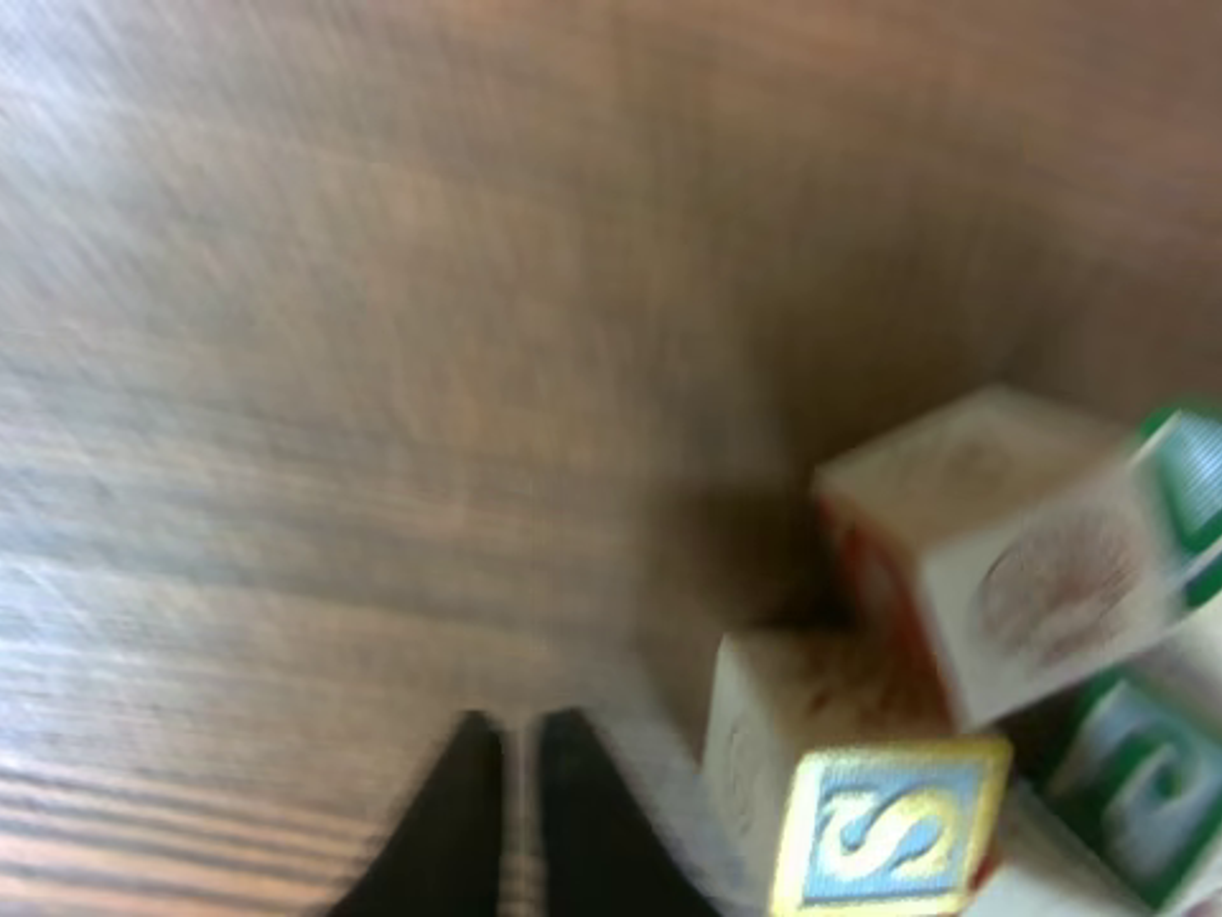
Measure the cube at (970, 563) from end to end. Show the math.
Actual span ≈ 4.0 cm
Edges: (862, 614), (1141, 483)
Apparent span = √((1141 − 862)² + (614 − 483)²) = 308 px
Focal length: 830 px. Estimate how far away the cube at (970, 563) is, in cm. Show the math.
Distance from the camera = focal length × actual span / apparent span = 830 × 4.0 / 308 = 10.8 cm
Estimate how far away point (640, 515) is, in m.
0.126
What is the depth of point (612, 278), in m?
0.115
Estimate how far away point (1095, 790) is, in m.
0.136
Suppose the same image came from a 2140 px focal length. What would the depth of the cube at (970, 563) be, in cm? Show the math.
Distance from the camera = focal length × actual span / apparent span = 2140 × 4.0 / 308 = 27.8 cm
